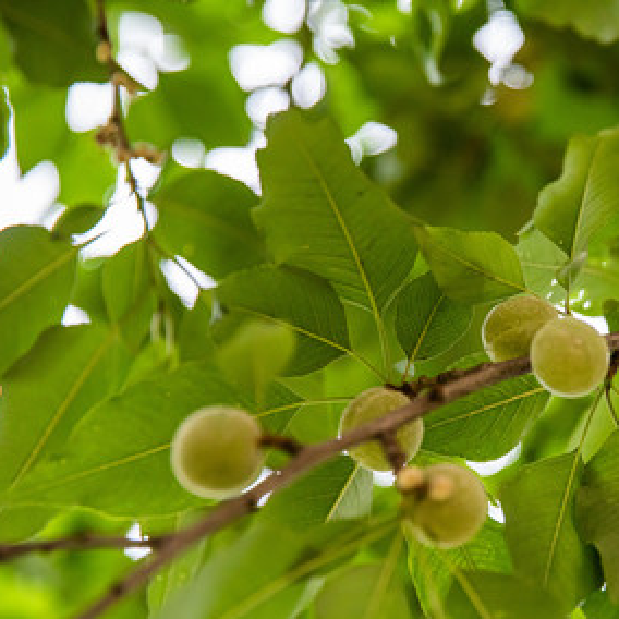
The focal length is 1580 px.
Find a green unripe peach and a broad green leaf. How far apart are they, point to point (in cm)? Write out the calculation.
Green unripe peach: at (216, 452), depth ≈ 35.4 cm
Broad green leaf: at (127, 450), depth ≈ 42.1 cm
Gap across the image ≈ 3.7 cm
Depth gap = 42.1 - 35.4 = 6.7 cm
Distance = √(gap across the image² + depth gap²) = √(3.7² + 6.7²) = 7.7 cm
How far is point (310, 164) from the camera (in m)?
0.43
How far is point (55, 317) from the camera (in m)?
0.50
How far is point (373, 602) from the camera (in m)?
0.38
